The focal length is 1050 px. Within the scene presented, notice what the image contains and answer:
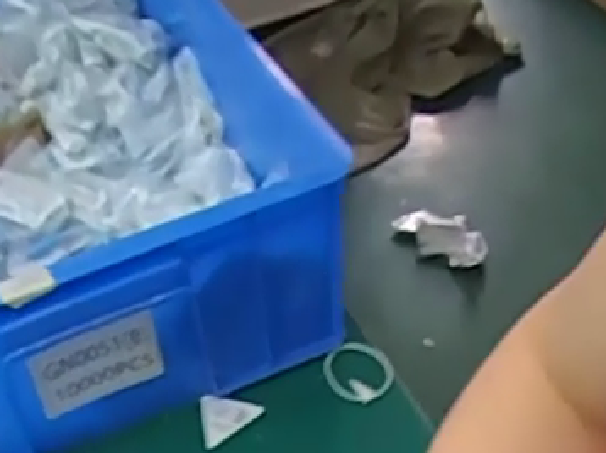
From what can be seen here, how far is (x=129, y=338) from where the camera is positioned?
628 mm

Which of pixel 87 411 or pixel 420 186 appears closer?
pixel 87 411

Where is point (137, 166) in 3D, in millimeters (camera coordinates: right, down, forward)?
(-123, -45, 782)

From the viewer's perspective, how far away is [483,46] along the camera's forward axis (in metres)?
2.257

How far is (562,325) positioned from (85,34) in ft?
1.741

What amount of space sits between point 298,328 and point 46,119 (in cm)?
26.7

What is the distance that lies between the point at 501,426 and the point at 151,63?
0.503m

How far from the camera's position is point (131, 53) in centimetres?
80.8

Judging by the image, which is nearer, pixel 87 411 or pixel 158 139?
pixel 87 411

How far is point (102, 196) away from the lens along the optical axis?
75.7 centimetres

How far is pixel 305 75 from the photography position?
2187 millimetres

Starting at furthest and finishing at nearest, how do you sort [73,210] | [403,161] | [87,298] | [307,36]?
[307,36] → [403,161] → [73,210] → [87,298]

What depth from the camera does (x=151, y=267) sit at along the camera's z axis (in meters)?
0.575

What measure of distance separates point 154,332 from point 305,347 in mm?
113

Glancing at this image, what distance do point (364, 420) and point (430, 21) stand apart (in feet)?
5.739

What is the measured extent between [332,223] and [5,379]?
0.213m

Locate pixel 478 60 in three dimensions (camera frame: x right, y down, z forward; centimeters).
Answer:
(35.0, -33.2, 219.1)

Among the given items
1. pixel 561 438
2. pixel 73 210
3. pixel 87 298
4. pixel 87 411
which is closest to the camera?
pixel 561 438

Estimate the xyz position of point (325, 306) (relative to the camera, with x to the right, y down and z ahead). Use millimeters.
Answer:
(15, 52, 682)

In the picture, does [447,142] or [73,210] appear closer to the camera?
[73,210]

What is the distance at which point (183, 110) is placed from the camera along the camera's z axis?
31.03 inches

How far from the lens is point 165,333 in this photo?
2.103ft

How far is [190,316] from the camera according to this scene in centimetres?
64.2
